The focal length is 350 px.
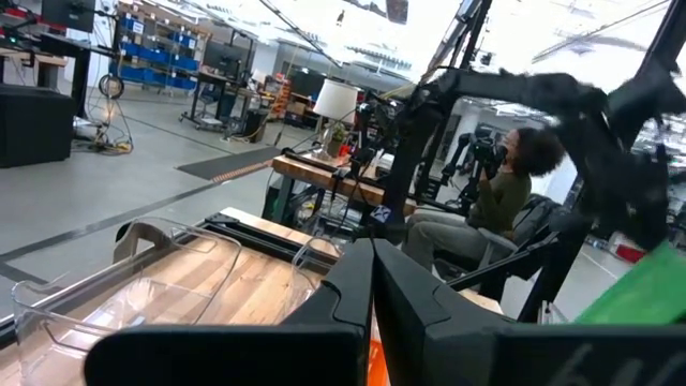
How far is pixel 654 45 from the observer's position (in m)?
0.592

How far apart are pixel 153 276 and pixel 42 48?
13.508ft

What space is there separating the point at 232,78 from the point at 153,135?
1548 mm

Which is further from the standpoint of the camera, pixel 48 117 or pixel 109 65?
pixel 109 65

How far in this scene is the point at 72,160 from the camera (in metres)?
3.262

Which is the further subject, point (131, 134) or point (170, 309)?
point (131, 134)

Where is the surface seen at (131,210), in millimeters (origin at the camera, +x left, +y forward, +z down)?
(1666, 2682, 116)

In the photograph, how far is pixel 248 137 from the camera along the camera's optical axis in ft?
19.361

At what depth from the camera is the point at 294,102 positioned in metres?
5.698

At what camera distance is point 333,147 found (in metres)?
2.234

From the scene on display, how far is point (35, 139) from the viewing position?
287.6 cm

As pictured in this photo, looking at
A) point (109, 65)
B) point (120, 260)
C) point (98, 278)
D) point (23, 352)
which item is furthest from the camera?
point (109, 65)

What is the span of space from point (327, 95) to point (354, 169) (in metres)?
0.568

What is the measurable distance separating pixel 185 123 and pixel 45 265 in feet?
14.809

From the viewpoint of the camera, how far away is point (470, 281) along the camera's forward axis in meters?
0.725

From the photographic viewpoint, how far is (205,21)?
5.406 meters

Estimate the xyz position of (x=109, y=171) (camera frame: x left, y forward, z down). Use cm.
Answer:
(226.0, 330.2, -23.8)

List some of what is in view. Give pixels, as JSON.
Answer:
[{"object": "person", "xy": [504, 193]}]
